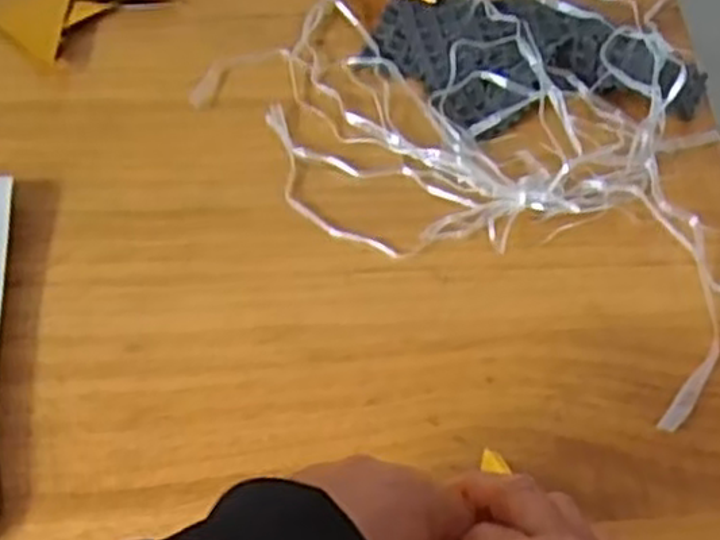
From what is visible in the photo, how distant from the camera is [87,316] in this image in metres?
0.513

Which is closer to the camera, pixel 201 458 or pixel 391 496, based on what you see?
pixel 391 496

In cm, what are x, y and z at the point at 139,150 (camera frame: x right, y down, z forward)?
(-12.8, -7.1, 57.8)

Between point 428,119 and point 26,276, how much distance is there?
0.239 meters

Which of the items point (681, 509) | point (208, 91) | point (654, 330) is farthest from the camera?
point (208, 91)

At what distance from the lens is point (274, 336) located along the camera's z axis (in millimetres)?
500

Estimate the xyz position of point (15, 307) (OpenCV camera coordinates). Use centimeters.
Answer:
(-17.6, 1.9, 51.3)

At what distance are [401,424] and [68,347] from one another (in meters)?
0.176

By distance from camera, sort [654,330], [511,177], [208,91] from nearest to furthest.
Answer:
1. [654,330]
2. [511,177]
3. [208,91]

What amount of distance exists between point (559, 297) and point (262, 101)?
0.740 ft

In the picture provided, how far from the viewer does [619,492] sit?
1.414 feet

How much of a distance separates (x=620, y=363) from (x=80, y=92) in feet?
1.214

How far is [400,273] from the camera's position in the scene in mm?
514

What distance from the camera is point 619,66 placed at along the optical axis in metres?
0.573

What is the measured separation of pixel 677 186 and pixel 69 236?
34.5 centimetres

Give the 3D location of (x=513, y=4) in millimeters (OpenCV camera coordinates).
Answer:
(103, -177, 615)

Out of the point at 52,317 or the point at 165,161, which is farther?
the point at 165,161

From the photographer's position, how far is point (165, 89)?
609mm

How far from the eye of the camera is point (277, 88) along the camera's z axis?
598 millimetres

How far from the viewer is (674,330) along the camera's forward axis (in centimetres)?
47.7

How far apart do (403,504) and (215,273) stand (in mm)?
237

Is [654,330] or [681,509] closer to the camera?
[681,509]

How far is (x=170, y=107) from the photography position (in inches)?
23.56
